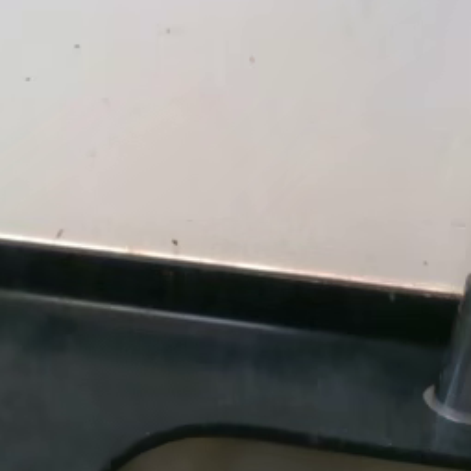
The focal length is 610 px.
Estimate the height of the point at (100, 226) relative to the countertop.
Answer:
It's 2.4 inches up.
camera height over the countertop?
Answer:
The camera is at 9.5 inches.
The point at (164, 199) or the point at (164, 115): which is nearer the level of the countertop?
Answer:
It's the point at (164, 199).
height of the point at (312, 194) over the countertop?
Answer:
It's 4.1 inches up.
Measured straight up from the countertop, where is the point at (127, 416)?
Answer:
Its height is 0.0 inches.
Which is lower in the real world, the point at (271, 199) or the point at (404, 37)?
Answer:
It's the point at (271, 199).
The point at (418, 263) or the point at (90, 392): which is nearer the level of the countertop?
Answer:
The point at (90, 392) is lower.
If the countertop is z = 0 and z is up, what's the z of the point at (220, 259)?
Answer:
Its height is 1.8 inches.
